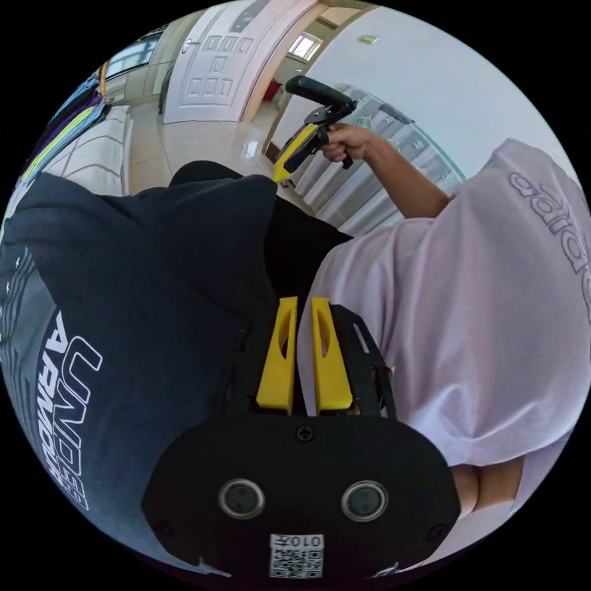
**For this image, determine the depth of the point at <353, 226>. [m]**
about 0.982 m

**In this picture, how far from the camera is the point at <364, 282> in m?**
about 0.190 m

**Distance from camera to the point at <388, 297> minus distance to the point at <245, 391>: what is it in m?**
about 0.106 m

